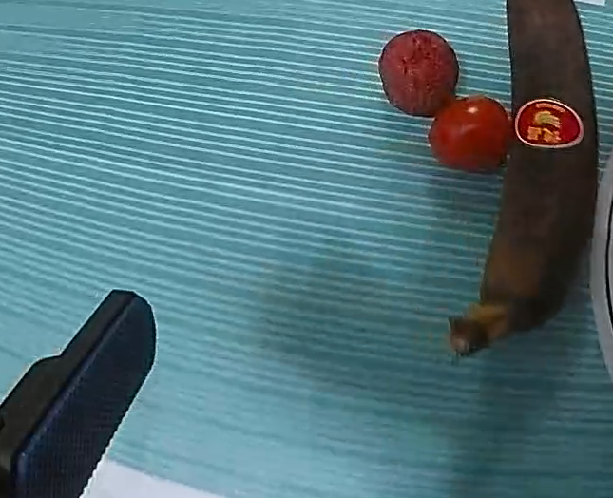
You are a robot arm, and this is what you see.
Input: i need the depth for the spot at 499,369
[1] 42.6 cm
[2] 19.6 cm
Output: 2
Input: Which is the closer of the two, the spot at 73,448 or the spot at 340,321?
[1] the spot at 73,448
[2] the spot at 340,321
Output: 1
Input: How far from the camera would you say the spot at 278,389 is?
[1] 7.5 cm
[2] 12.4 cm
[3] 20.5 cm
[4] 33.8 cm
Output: 3
